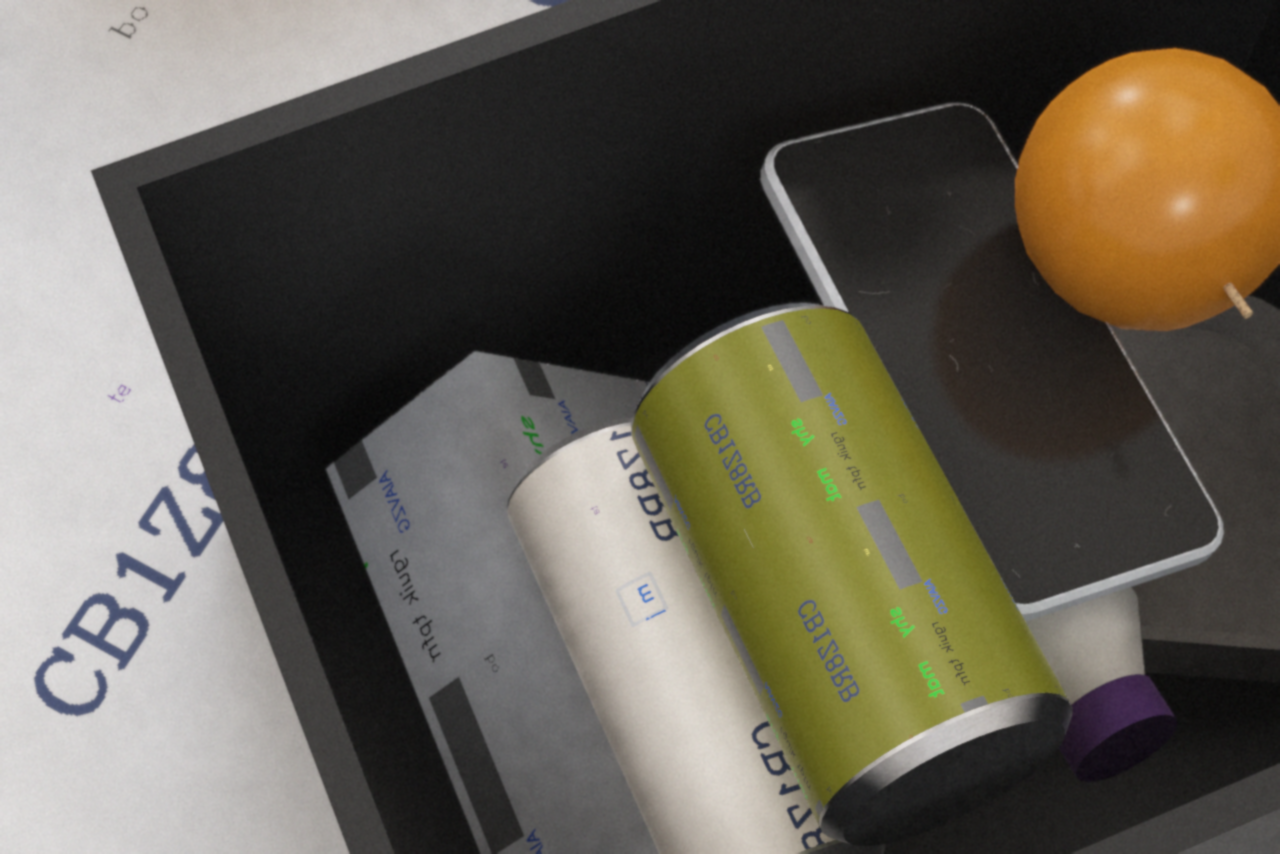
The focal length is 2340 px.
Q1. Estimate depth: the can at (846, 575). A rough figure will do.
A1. 543mm

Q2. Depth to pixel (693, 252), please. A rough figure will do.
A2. 750mm

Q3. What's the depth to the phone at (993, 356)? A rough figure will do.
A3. 633mm

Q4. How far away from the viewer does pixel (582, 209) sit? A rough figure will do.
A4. 694mm

